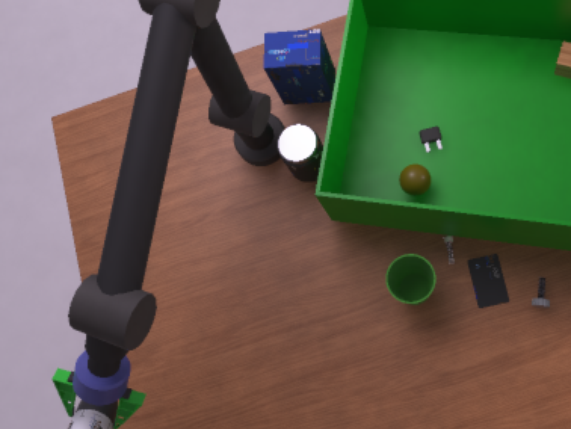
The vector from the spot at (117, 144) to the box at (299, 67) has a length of 1.4 feet.
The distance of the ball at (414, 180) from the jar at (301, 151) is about 0.7 feet.
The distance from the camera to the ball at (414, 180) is 4.6 feet.
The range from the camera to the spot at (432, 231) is 4.6 feet.
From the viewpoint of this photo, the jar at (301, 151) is 4.5 feet away.
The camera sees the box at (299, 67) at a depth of 4.5 feet.
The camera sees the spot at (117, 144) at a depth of 5.2 feet.
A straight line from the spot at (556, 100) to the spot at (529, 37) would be 0.4 feet long.
